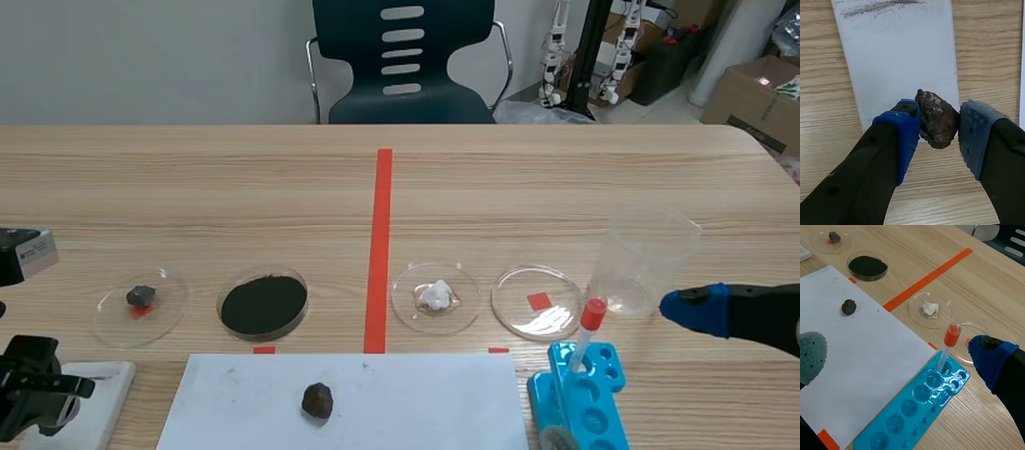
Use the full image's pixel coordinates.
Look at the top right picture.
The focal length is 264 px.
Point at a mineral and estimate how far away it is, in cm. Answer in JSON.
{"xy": [935, 117], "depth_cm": 13.1}
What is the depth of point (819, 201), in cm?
7.3
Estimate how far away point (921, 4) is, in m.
0.13
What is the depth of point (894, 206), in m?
0.20
